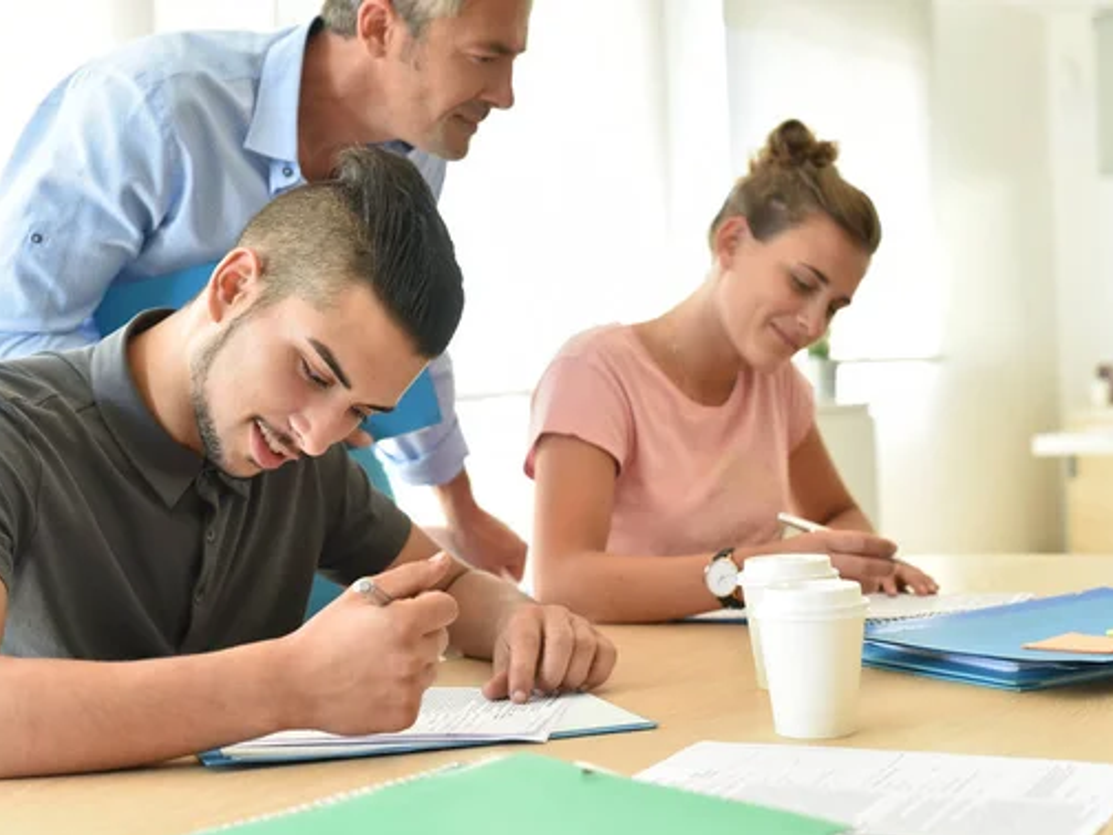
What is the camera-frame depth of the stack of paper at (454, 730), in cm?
111.8
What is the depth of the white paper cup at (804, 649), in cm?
109.1
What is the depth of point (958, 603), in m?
1.704
